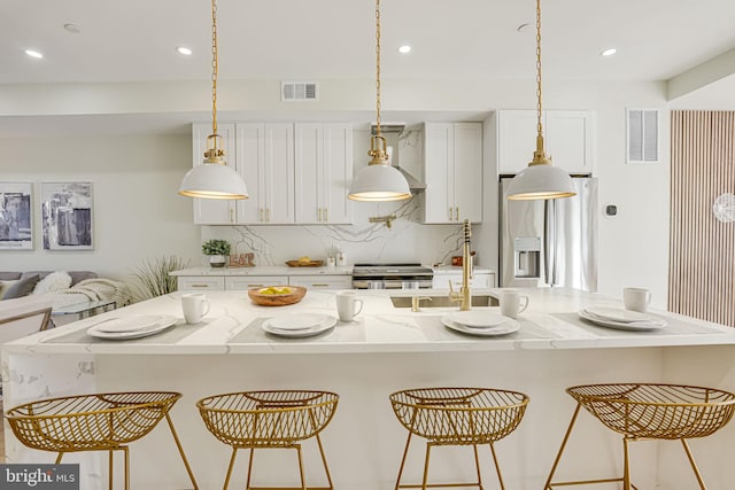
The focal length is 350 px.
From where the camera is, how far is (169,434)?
5.15ft

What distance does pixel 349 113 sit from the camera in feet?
11.1

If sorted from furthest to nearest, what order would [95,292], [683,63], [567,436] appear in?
1. [95,292]
2. [683,63]
3. [567,436]

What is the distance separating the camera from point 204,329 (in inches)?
54.2

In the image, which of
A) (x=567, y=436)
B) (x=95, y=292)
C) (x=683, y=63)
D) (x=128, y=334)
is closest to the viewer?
(x=128, y=334)

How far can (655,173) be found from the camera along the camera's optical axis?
352cm

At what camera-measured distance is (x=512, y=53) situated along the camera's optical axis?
2.94 metres

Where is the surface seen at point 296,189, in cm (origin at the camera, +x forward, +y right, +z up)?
(367, -73, 57)

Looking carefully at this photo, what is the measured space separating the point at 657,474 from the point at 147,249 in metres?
4.94

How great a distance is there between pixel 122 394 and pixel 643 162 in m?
4.49

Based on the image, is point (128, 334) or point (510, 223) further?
point (510, 223)

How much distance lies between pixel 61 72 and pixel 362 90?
2.71 m

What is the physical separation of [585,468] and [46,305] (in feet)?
11.2

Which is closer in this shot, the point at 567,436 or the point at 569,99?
the point at 567,436

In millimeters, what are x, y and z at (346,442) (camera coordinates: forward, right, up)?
(1586, -95, -886)

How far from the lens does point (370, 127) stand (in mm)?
3854

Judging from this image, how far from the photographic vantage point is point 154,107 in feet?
11.0

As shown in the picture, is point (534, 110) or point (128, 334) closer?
point (128, 334)

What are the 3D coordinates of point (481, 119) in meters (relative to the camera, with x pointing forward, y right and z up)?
(3.60, 1.16, 1.27)

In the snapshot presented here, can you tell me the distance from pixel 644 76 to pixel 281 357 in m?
4.11

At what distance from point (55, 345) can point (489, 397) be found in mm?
1661

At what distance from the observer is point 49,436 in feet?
3.70

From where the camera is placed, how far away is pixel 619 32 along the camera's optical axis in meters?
2.68
